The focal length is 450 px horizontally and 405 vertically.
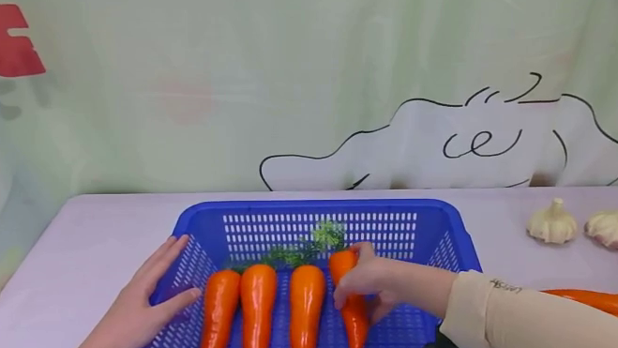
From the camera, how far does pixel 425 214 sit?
55.5 cm

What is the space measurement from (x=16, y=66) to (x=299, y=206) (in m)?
0.444

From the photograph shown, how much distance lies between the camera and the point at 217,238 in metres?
0.594

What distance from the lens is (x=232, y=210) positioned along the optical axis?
0.578 metres

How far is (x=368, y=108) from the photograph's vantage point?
0.632 meters

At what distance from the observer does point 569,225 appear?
602mm

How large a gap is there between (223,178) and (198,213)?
19.3 centimetres

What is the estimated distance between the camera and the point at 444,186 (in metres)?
0.742

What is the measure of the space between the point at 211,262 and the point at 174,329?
0.128 m

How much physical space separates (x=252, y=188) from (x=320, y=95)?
228mm

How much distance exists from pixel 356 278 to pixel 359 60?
0.306m

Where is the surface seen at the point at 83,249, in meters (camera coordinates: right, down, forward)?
(-0.329, 0.123, 0.669)

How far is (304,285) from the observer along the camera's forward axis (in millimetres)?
536

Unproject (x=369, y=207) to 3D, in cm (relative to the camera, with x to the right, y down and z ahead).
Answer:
(7.7, 4.7, 55.6)

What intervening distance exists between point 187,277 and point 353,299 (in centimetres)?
19.6

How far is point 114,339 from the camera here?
0.395m

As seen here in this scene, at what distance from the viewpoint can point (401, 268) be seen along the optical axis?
0.394 m

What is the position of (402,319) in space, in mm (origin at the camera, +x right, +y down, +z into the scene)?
(114, 195, 527)
